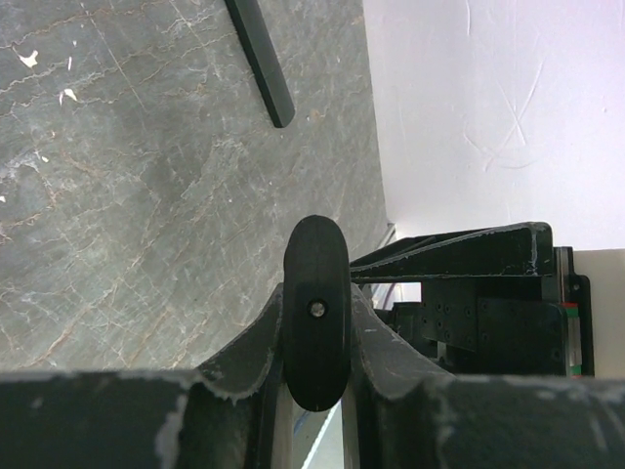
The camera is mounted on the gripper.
Q: Which one is deeper in the image, the slim black bar seen at column 260, row 59 or the spot seen at column 316, row 326?
A: the slim black bar
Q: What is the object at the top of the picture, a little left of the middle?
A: It is a slim, dark bar lying on the grey surface.
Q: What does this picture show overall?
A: A wrist-camera view shows black mechanical parts above a grey, cracked-looking stone surface, with a white wall-like area on the right.
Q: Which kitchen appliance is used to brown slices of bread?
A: A toaster
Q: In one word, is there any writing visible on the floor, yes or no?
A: No
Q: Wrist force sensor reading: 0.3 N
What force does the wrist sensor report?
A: 0.3 N
